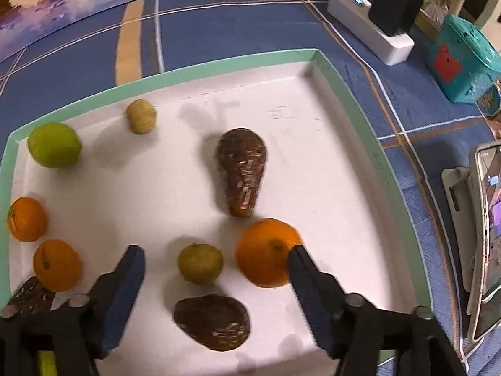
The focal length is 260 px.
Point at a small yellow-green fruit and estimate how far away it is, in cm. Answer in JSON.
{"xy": [200, 263], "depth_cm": 13.7}
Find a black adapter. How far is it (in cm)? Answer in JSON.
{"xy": [379, 16], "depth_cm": 19.0}
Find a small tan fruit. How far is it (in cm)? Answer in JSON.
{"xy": [141, 116], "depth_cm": 18.4}
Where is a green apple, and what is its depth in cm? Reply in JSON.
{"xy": [54, 145], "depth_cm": 16.9}
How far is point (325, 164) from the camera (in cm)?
17.5
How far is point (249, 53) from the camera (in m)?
0.22
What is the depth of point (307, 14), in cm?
25.2
